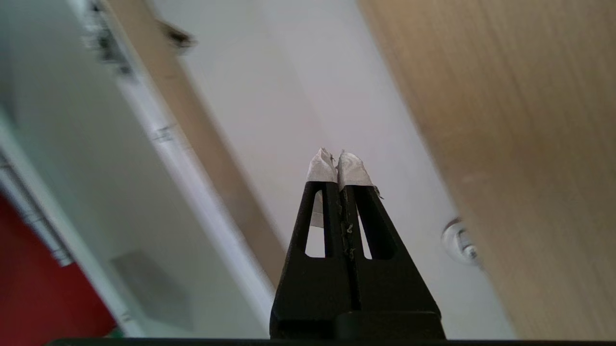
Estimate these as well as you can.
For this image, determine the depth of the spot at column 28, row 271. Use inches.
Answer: The spot at column 28, row 271 sits about 24.7 inches away.
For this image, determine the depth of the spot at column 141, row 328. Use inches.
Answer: The spot at column 141, row 328 sits about 23.4 inches away.
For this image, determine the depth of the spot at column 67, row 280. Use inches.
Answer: The spot at column 67, row 280 sits about 26.6 inches away.
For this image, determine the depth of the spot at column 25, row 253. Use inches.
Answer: The spot at column 25, row 253 sits about 24.8 inches away.
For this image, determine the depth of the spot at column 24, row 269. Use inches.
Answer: The spot at column 24, row 269 sits about 24.6 inches away.
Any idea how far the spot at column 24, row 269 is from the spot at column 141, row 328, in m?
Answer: Roughly 0.277 metres in a straight line.
